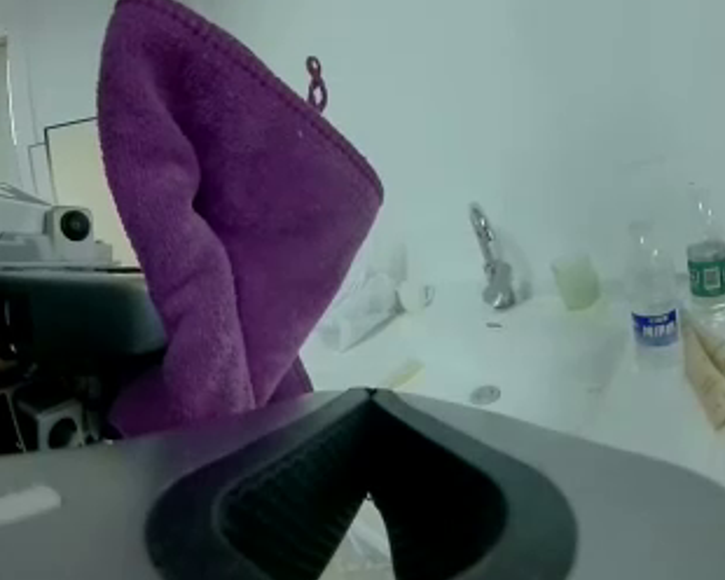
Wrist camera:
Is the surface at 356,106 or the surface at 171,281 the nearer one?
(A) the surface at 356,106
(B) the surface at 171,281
B
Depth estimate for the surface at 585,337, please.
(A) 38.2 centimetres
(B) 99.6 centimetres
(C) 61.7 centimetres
C
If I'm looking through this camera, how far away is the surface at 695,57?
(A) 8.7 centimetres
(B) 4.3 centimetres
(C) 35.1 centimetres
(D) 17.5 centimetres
C
